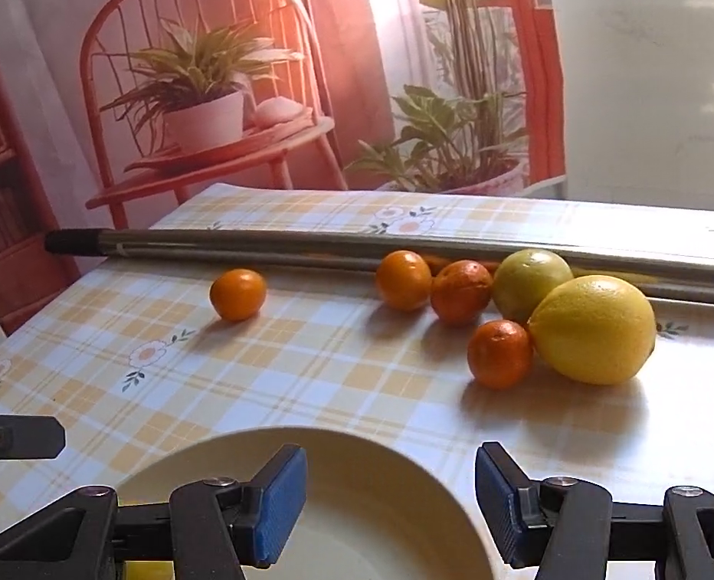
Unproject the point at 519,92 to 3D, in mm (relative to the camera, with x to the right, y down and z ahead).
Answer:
(322, -403, 1083)

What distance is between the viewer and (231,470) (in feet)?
0.86

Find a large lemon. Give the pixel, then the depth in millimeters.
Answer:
[594,330], 253 millimeters

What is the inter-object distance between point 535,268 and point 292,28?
783mm

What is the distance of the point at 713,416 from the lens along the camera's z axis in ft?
0.78

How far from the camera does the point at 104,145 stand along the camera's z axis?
0.92 m

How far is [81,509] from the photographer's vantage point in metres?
0.08

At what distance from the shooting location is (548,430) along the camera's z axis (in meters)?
0.26

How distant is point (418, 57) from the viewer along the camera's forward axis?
1.01m

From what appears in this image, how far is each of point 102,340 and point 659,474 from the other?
40.2 cm

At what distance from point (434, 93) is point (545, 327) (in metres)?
0.87

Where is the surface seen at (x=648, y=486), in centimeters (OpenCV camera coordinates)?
(12.7, 8.5, 21.7)

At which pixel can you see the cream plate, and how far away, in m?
(388, 522), 0.228 m

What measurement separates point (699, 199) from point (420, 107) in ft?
2.53

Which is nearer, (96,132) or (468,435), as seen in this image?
(468,435)

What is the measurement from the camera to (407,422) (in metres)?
0.29

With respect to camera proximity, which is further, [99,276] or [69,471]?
[99,276]

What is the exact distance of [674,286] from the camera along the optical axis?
0.997 ft

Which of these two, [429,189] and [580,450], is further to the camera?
[429,189]
